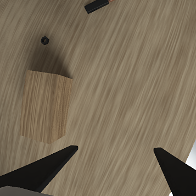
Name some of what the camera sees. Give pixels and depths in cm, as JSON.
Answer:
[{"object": "block", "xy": [45, 106], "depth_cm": 21.4}, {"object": "plug", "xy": [99, 4], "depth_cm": 25.4}, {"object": "nut", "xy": [43, 40], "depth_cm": 27.6}]

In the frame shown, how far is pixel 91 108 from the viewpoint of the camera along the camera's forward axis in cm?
26.4

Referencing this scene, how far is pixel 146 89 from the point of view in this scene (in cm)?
24.8

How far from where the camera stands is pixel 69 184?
0.27 m

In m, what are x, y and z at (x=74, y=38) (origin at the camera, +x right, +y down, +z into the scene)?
(-0.040, -0.097, 0.269)

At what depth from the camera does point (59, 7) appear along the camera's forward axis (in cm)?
27.5

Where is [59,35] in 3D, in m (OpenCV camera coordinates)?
(-0.069, -0.106, 0.274)

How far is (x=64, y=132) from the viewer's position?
10.46 inches

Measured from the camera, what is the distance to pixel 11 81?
292 mm

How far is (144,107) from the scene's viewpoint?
0.816ft

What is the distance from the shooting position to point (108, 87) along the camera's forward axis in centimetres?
25.9
